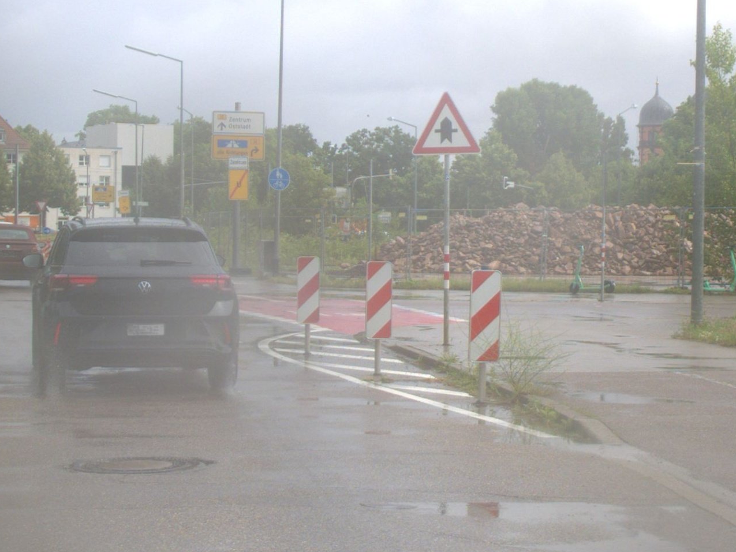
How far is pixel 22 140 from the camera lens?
54.1 feet

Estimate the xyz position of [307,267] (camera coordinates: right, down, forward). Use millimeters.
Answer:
(-690, -96, 22616)

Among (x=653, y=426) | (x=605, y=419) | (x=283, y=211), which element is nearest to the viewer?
(x=605, y=419)

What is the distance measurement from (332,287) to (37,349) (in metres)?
6.58

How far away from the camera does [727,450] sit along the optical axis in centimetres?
1308

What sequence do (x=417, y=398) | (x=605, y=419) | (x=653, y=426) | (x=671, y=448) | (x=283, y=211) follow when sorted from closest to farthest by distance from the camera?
(x=671, y=448) < (x=605, y=419) < (x=653, y=426) < (x=417, y=398) < (x=283, y=211)

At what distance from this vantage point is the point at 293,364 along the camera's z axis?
2257cm

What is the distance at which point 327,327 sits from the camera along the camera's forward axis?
19.4 metres

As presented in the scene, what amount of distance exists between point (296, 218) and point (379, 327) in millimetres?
3666

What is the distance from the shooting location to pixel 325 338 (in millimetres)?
19414

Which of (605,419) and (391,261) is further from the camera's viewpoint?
(391,261)

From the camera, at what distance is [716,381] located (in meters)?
17.8

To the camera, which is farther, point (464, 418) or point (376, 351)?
point (376, 351)

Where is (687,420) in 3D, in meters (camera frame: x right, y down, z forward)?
(2.30, 1.03, 14.32)

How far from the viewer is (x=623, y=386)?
1701 cm

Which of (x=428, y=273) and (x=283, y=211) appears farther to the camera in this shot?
(x=283, y=211)

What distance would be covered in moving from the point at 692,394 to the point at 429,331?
12.5ft

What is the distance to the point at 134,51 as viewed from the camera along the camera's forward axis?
5916cm

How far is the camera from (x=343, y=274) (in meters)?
22.6

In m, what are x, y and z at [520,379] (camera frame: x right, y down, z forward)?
(1.48, 1.00, 19.32)

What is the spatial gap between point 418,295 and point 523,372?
4.17 ft

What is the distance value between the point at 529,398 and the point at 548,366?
2.95 metres

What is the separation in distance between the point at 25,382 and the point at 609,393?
4845mm
